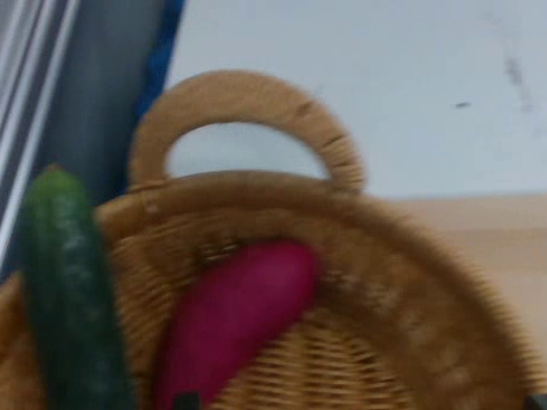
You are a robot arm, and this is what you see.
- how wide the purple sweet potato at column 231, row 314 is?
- 1.8 inches
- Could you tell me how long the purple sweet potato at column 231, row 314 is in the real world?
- 4.0 inches
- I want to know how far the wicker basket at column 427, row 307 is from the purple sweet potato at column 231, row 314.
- 3.5 inches
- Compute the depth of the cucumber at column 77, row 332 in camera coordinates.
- 11.9 inches
